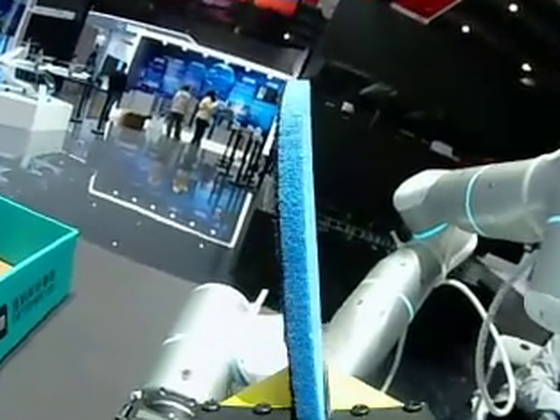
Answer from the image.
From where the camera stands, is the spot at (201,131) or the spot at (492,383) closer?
spot at (492,383)
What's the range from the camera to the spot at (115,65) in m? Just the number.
5.43
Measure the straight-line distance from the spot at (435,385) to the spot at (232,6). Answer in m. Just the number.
5.84
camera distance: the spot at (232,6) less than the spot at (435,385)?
nope
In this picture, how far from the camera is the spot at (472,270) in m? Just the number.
2.48
